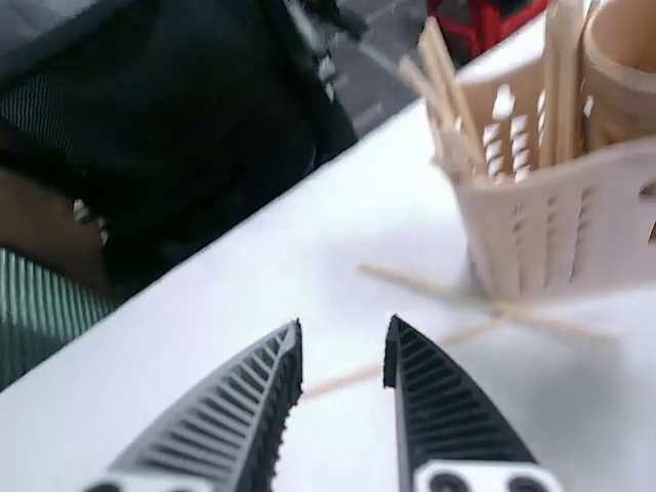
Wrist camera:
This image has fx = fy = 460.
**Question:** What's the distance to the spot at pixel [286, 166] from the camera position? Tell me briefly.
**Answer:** About 83.6 cm.

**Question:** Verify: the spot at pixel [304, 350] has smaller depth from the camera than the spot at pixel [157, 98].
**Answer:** Yes.

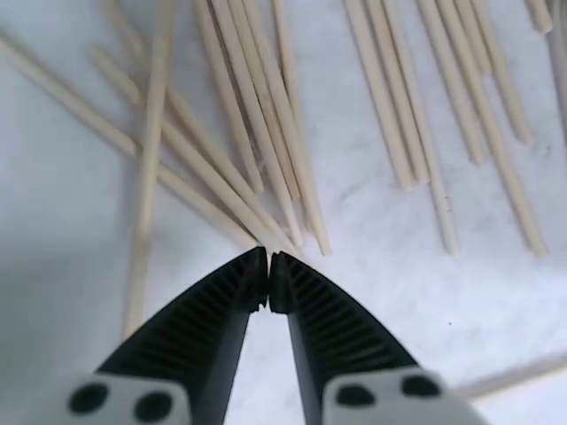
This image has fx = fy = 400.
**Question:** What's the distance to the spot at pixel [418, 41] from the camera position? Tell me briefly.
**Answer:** About 17.5 cm.

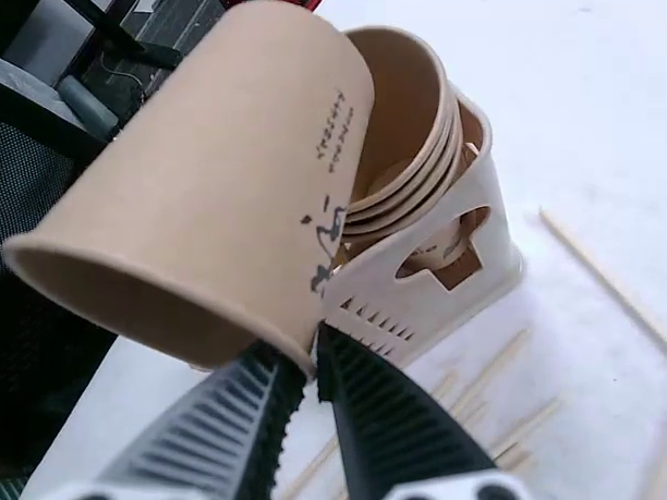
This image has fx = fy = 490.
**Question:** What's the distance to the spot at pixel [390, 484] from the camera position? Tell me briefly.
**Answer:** About 8.4 cm.

